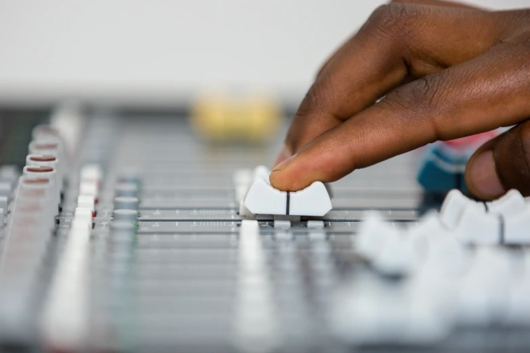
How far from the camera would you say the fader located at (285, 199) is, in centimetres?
31.2 cm
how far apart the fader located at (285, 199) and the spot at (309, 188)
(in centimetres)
0.7 cm
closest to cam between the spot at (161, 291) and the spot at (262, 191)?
the spot at (161, 291)
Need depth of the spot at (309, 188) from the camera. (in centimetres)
31.3 cm
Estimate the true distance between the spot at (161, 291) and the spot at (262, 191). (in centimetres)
6.2 cm
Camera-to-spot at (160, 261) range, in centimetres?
27.8 cm
